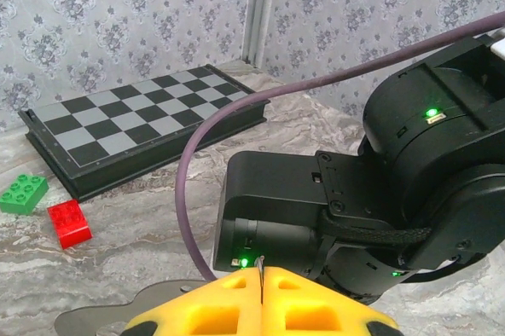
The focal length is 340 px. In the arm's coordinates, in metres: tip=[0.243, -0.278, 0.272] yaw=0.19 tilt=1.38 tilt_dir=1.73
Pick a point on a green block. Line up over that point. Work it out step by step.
Green block: at (26, 191)
Where the gripper would land: below the image
Error right in the image ≈ -0.251 m
Error up in the image ≈ 0.245 m
Image right, in the arm's axes = (cos(yaw), sin(yaw)) = (cos(0.19), sin(0.19)) = (0.982, 0.189)
Image up, in the arm's axes = (-sin(yaw), cos(yaw)) = (-0.189, 0.982)
Move = error right · image right + error up · image up = -0.251 · (0.982, 0.189) + 0.245 · (-0.189, 0.982) = (-0.293, 0.193) m
New position = tip + move = (0.243, -0.278) + (-0.293, 0.193) = (-0.050, -0.085) m
Length of the move = √((-0.293)² + 0.193²) = 0.351 m
Already lined up (within 0.02 m)? 0.351 ≥ 0.02, so no
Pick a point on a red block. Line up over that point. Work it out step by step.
Red block: at (70, 223)
Where the gripper would land: below the image
Error right in the image ≈ -0.183 m
Error up in the image ≈ 0.205 m
Image right, in the arm's axes = (cos(yaw), sin(yaw)) = (cos(0.19), sin(0.19)) = (0.982, 0.189)
Image up, in the arm's axes = (-sin(yaw), cos(yaw)) = (-0.189, 0.982)
Move = error right · image right + error up · image up = -0.183 · (0.982, 0.189) + 0.205 · (-0.189, 0.982) = (-0.218, 0.167) m
New position = tip + move = (0.243, -0.278) + (-0.218, 0.167) = (0.025, -0.111) m
Length of the move = √((-0.218)² + 0.167²) = 0.275 m
Already lined up (within 0.02 m)? 0.275 ≥ 0.02, so no
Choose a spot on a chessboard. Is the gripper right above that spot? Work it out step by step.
Chessboard: at (101, 140)
Where the gripper would land: below the image
Error right in the image ≈ -0.192 m
Error up in the image ≈ 0.334 m
Image right, in the arm's axes = (cos(yaw), sin(yaw)) = (cos(0.19), sin(0.19)) = (0.982, 0.189)
Image up, in the arm's axes = (-sin(yaw), cos(yaw)) = (-0.189, 0.982)
Move = error right · image right + error up · image up = -0.192 · (0.982, 0.189) + 0.334 · (-0.189, 0.982) = (-0.252, 0.292) m
New position = tip + move = (0.243, -0.278) + (-0.252, 0.292) = (-0.009, 0.014) m
Length of the move = √((-0.252)² + 0.292²) = 0.386 m
Lined up (within 0.02 m)? 0.386 ≥ 0.02, so no
